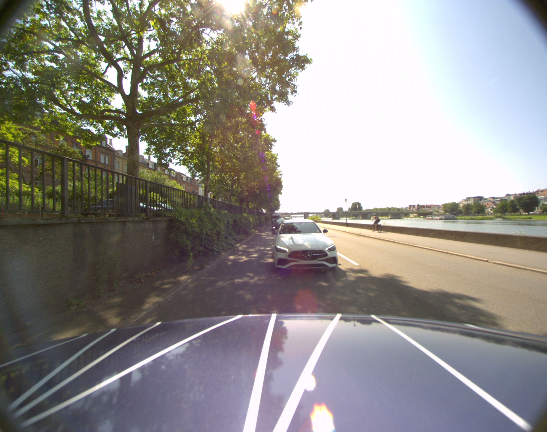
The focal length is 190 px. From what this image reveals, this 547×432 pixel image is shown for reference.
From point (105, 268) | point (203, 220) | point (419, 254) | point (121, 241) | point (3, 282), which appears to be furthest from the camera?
point (419, 254)

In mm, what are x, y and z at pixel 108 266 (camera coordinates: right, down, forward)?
(-3276, 947, 3781)

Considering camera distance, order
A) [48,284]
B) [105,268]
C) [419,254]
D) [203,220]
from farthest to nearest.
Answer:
[419,254]
[203,220]
[105,268]
[48,284]

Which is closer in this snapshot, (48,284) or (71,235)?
(48,284)

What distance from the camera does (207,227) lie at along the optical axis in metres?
7.71

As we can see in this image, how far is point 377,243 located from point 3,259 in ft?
44.8

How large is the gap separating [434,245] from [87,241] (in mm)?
13734

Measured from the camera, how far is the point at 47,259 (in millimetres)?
2805

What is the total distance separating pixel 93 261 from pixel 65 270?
0.44 metres

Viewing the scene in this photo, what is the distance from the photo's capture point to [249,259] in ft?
26.1

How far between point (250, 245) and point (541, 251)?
12473mm

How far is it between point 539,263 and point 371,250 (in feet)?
16.1

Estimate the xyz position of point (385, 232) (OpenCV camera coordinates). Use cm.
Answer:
(957, 128, 1666)

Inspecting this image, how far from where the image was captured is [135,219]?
481cm

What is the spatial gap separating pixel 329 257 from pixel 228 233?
7039mm

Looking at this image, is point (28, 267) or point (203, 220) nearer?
point (28, 267)

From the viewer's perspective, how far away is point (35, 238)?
2665 mm

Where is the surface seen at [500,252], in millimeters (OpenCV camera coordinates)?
(9429, 1417, 8016)

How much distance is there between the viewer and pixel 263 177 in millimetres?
28712

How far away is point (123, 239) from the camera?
4.20m

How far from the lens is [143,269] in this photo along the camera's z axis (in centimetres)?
474

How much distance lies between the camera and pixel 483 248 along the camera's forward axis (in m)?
8.91

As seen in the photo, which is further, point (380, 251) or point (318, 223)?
point (318, 223)
